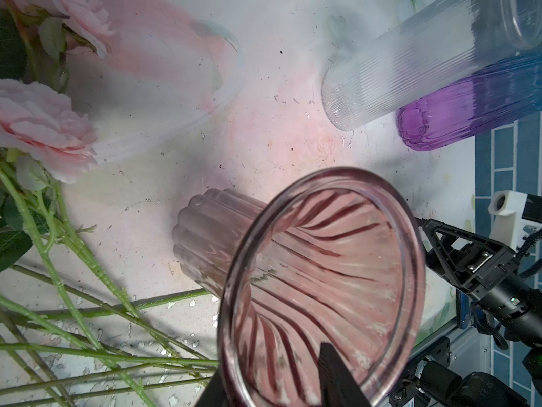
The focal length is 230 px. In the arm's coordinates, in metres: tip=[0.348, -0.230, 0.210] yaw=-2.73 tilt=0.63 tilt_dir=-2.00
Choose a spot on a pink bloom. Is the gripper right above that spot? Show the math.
Pink bloom: pixel (16, 115)
Where the gripper would land: (201, 252)
Offset right in the picture ≈ -0.119 m
Offset up in the picture ≈ 0.108 m
Picture right, in the arm's axes = (cos(yaw), sin(yaw)) = (cos(-2.73), sin(-2.73)) = (-0.916, -0.400)
Picture up, in the arm's axes = (-sin(yaw), cos(yaw)) = (0.400, -0.916)
Move = offset right * picture right + offset up * picture up = -0.119 * (-0.916, -0.400) + 0.108 * (0.400, -0.916) = (0.152, -0.051) m
Target = tip + move = (0.348, -0.230) + (0.152, -0.051) = (0.500, -0.281) m
Distance to move = sqrt(0.152^2 + (-0.051)^2) = 0.160 m
Lined up (within 0.02 m)? 0.160 >= 0.02, so no
